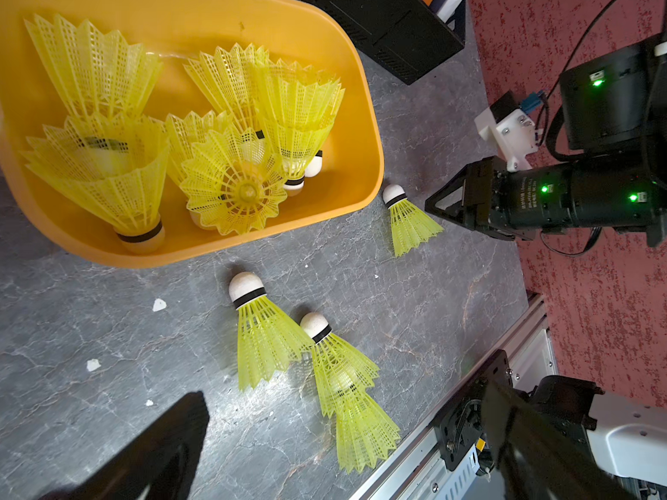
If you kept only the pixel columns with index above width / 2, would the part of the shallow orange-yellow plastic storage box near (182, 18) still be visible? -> no
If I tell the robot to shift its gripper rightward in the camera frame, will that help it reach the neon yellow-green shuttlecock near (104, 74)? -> no
